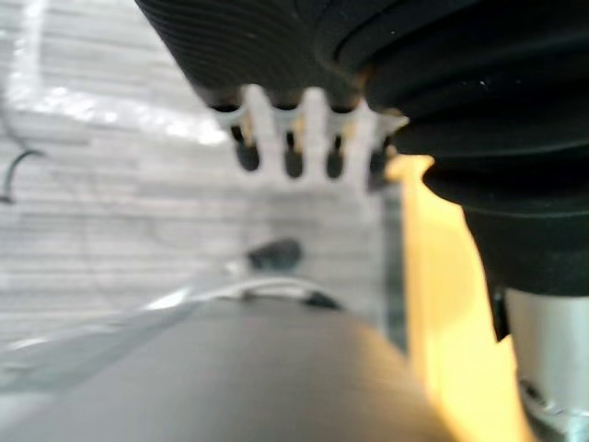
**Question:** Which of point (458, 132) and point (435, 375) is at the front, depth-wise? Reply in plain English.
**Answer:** Point (458, 132), it seems.

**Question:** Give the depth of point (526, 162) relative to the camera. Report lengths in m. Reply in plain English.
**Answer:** 0.050 meters.

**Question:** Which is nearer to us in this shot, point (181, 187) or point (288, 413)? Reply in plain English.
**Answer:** point (288, 413)

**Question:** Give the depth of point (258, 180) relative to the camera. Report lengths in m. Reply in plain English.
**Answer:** I'd estimate 0.545 meters.

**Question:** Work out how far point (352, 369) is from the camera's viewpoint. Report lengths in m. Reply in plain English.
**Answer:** Maybe 0.086 meters.

